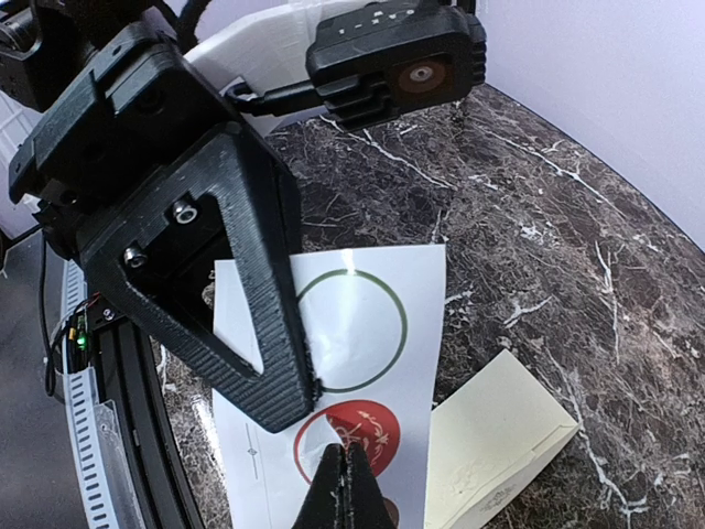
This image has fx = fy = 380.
[INFO] the surface at [249, 105] distance from viewpoint: 113 millimetres
[INFO] range to the surface at [204, 326]: 106 millimetres
[INFO] camera-nearest of the surface at [497, 412] and the surface at [212, 180]: the surface at [212, 180]
